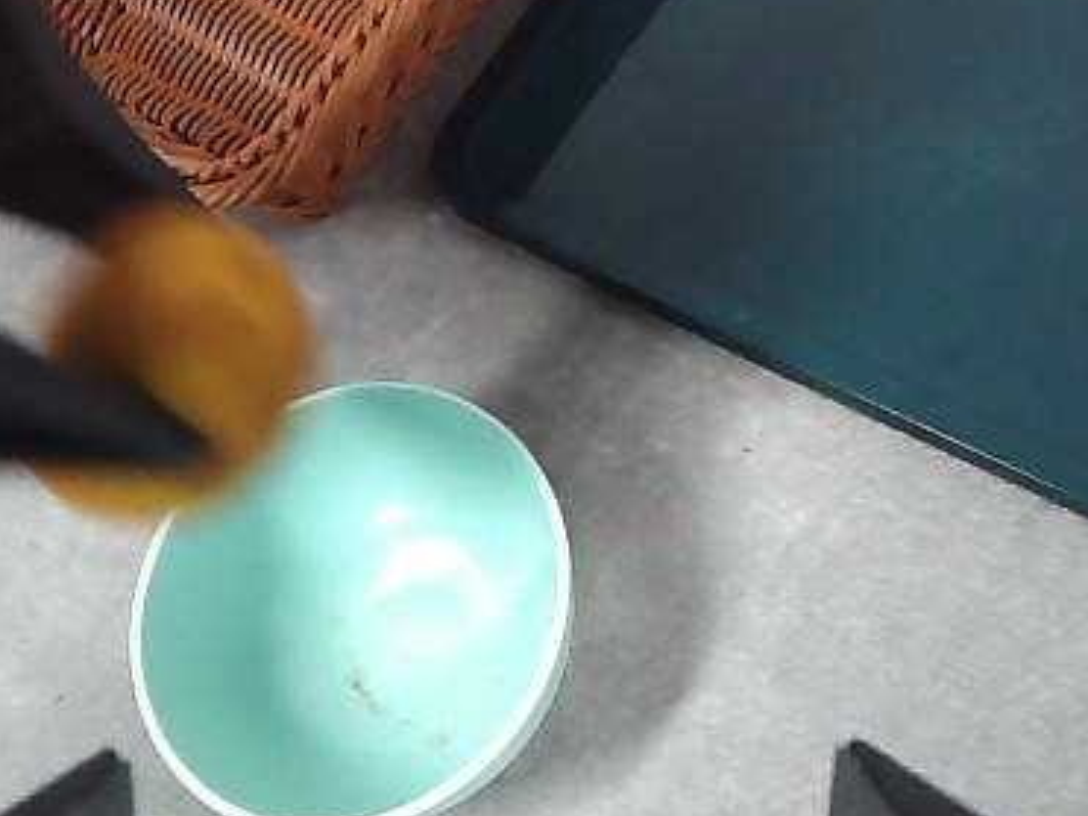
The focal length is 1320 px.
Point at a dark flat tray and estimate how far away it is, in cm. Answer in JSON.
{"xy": [942, 168], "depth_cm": 38.8}
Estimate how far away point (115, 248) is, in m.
0.236
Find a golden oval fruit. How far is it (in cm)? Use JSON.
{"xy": [180, 353], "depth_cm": 23.2}
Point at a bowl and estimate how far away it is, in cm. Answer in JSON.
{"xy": [356, 612], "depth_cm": 39.7}
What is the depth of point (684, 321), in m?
0.395
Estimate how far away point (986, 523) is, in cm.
34.9
